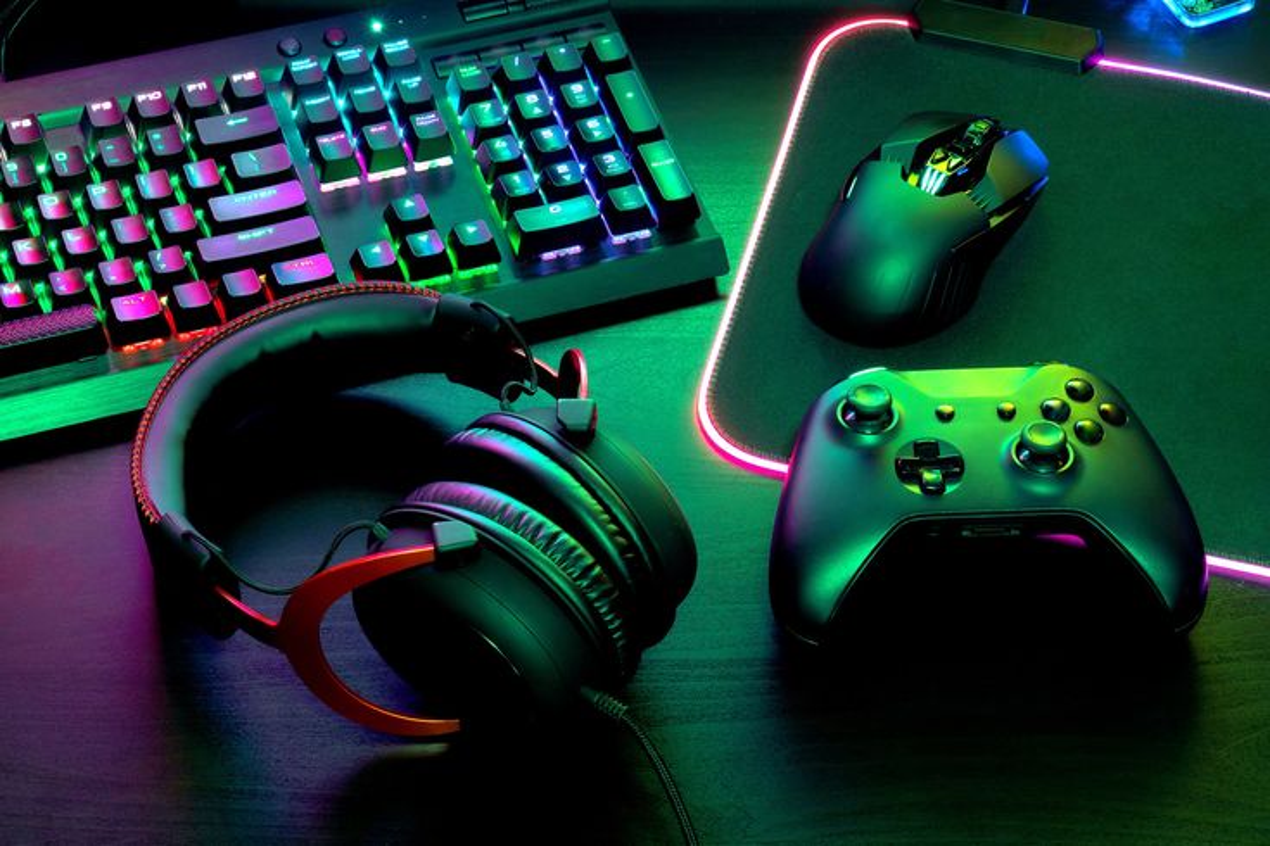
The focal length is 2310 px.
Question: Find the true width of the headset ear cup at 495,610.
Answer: about 9.1 cm

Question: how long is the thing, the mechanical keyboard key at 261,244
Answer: about 4.9 cm

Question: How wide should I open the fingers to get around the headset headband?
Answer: about 15.2 cm

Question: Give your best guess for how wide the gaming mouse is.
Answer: about 7.0 cm

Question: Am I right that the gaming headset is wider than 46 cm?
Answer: no

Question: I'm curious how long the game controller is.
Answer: about 14.4 cm

